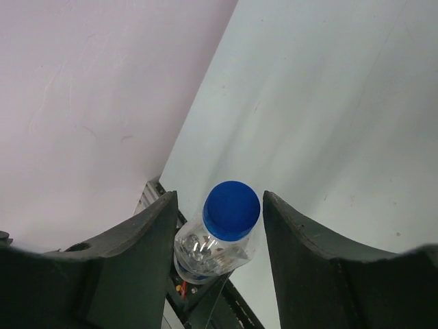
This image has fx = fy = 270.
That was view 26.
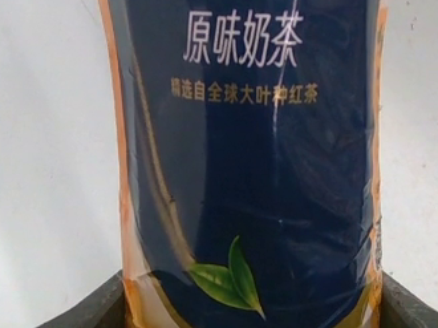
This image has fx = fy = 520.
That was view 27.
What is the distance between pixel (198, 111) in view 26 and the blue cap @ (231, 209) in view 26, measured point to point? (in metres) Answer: Approximately 0.612 meters
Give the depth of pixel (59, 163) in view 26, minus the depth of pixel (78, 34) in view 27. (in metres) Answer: 0.272 meters
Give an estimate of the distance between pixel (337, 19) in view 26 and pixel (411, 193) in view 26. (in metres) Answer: Approximately 0.314 meters
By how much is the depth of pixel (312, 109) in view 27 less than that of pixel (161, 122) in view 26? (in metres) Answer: 0.709 meters
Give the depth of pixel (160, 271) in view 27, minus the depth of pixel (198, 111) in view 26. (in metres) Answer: -0.626 meters
